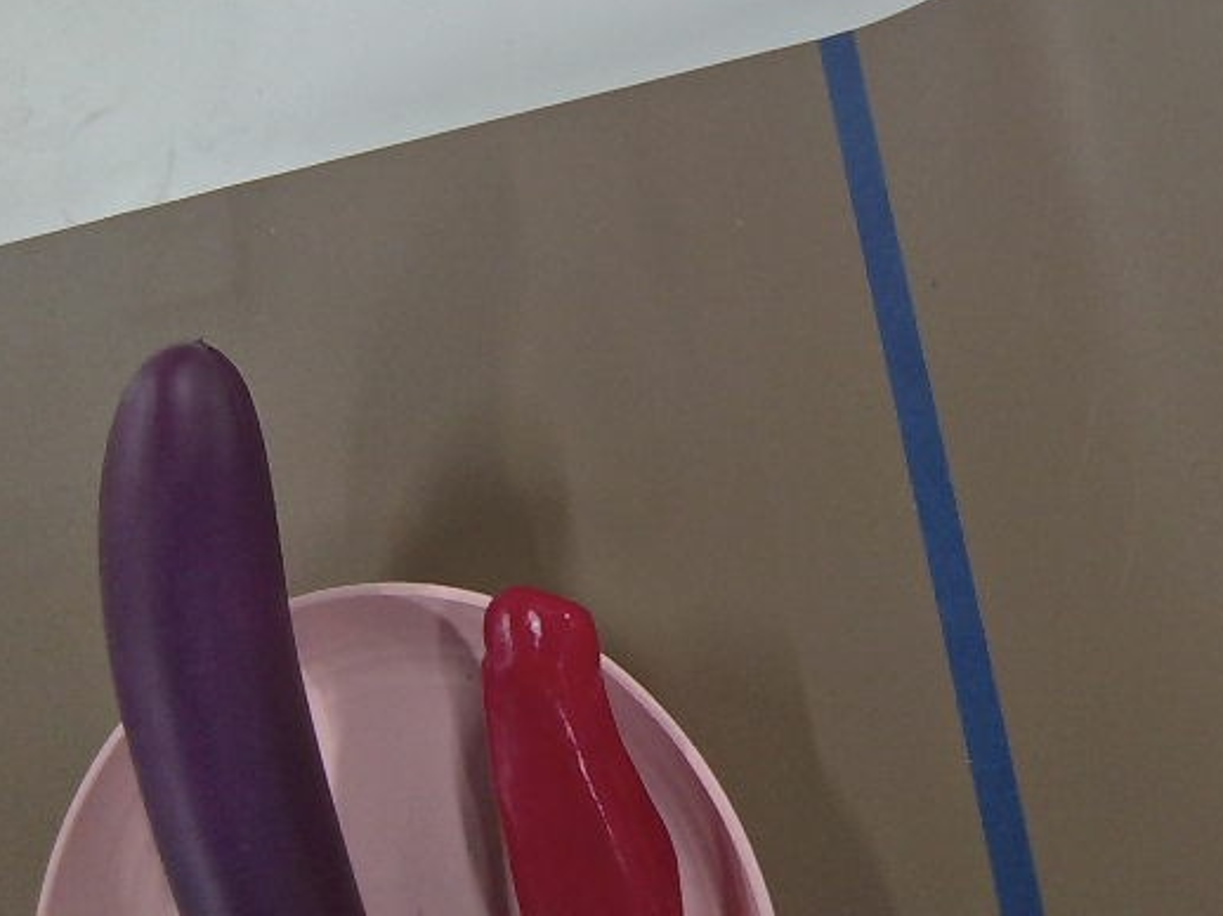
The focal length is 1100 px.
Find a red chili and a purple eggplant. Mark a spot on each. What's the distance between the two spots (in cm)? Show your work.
Red chili: pixel (577, 775), depth ≈ 24.9 cm
Purple eggplant: pixel (213, 633), depth ≈ 24.9 cm
Gap in the image plane ≈ 8.9 cm
Depth gap = 24.9 - 24.9 = 0.0 cm
Straight-line distance = √(gap in the image plane² + depth gap²) = √(8.9² + 0.0²) = 8.9 cm
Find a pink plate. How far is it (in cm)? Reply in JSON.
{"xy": [423, 751], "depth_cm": 29.8}
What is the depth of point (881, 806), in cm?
27.4
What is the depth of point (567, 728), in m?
0.250
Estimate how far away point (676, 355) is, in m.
0.307
